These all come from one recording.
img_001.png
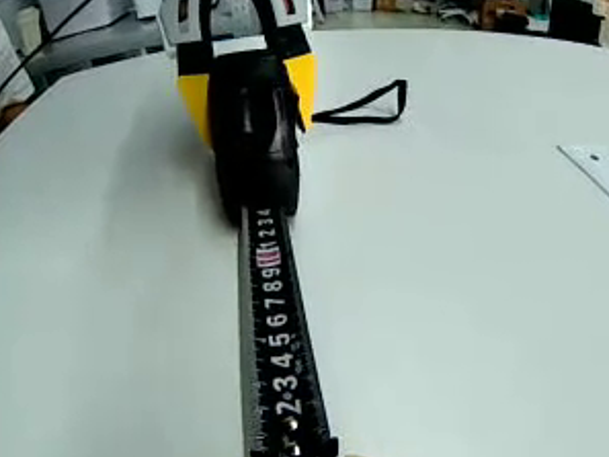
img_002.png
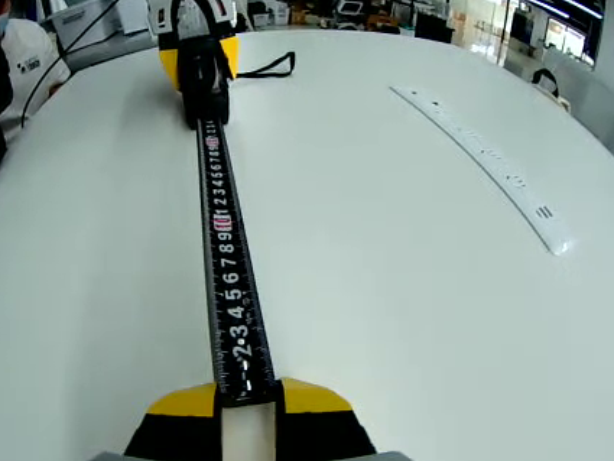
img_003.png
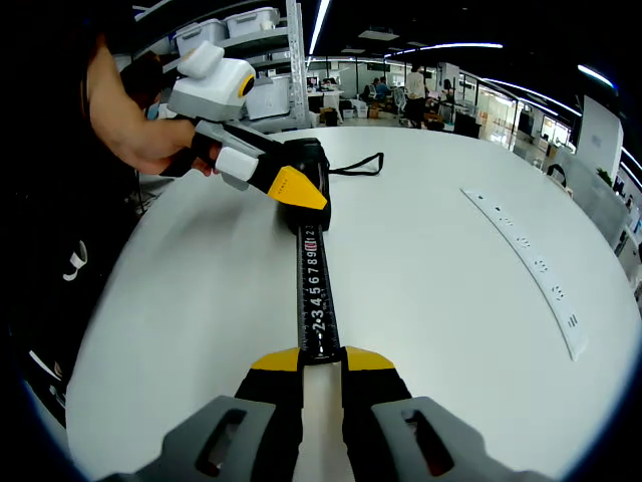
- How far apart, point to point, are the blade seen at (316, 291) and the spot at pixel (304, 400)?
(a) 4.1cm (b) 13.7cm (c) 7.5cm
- c
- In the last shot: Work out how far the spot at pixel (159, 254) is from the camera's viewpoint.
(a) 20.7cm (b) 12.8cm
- a
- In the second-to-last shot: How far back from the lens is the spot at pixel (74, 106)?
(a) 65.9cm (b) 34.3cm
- b
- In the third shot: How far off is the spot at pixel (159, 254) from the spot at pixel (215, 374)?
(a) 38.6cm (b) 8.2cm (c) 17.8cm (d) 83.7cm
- c
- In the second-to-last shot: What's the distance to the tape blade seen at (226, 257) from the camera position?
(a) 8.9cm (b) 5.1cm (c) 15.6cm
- c
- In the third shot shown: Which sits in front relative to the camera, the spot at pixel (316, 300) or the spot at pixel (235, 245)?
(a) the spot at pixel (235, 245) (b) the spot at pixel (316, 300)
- b
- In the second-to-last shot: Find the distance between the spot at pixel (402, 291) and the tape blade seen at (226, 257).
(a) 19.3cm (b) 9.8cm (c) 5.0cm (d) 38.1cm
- b
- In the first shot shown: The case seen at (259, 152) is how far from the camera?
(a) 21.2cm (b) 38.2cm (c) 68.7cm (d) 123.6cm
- a
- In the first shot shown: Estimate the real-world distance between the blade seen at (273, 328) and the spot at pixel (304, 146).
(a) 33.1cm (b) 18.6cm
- b
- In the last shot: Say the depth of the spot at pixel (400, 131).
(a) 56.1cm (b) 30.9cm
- a
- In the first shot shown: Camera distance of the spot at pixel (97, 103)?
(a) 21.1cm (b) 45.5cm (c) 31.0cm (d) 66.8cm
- b
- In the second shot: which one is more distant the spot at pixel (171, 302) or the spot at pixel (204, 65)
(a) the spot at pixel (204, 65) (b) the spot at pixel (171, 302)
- a
